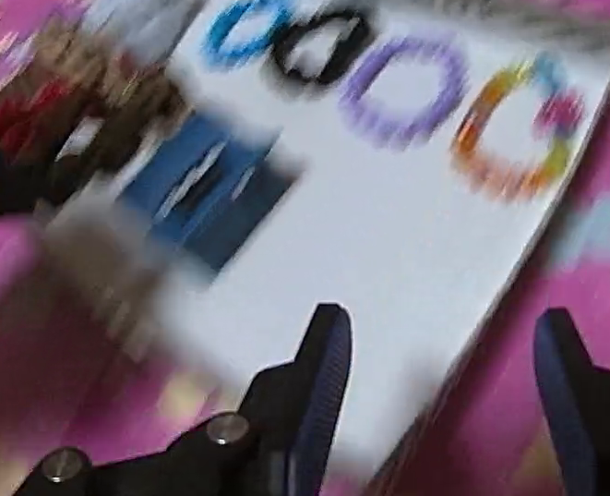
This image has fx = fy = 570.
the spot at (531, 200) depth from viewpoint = 217 millimeters.
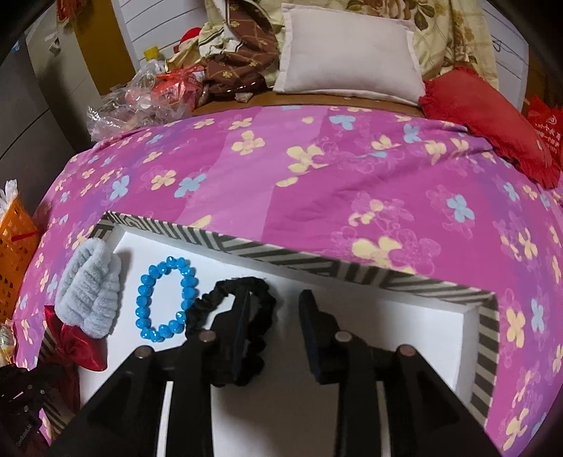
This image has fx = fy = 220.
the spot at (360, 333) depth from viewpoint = 114 millimeters.
